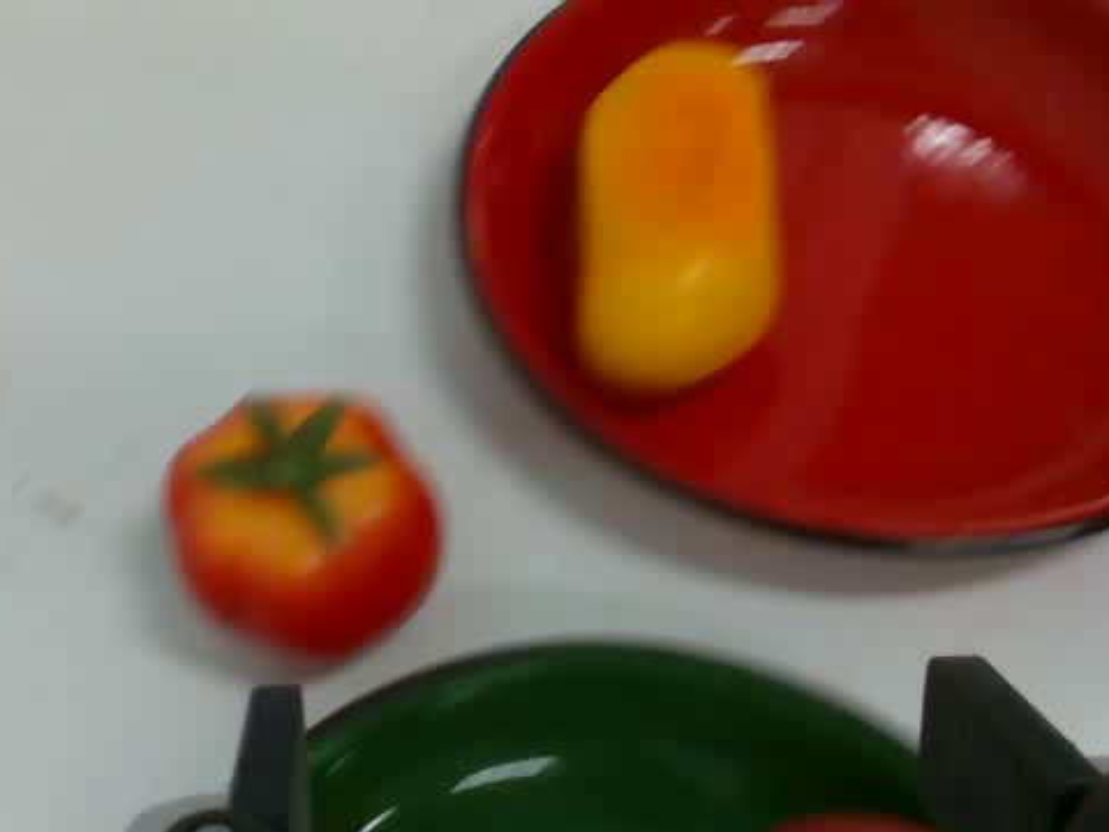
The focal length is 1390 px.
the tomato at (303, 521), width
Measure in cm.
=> The tomato at (303, 521): about 6.3 centimeters.
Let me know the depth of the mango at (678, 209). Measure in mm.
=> About 399 millimeters from the camera.
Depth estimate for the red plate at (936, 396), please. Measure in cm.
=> Roughly 42.4 centimeters.
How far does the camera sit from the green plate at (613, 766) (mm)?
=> Its depth is about 351 millimeters.
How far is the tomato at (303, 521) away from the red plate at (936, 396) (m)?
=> I get 0.208 meters.
